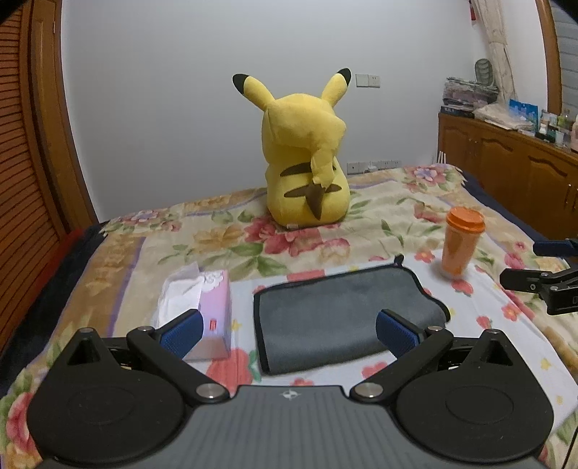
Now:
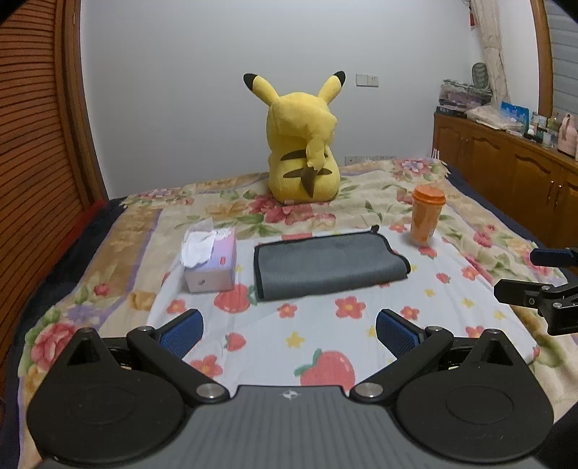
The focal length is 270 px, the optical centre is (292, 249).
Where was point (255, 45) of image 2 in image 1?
[245, 46]
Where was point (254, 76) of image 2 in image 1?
[245, 76]
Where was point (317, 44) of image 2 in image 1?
[313, 43]
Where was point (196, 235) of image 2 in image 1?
[177, 285]
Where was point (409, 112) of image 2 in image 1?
[413, 113]
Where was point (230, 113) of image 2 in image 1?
[221, 120]
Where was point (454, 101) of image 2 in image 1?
[460, 100]
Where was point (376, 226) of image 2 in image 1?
[400, 256]
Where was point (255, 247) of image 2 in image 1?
[255, 294]
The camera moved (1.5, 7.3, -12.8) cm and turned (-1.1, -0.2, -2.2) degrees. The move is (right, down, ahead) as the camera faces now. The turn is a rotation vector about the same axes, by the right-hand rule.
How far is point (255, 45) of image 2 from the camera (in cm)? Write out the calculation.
Same point in image 1: (245, 46)
Lens distortion: too large to triangulate
Depth by eye ≈ 131.2 cm
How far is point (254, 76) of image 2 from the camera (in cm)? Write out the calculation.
Same point in image 1: (245, 76)
Lens distortion: too large to triangulate
Depth by eye ≈ 78.1 cm
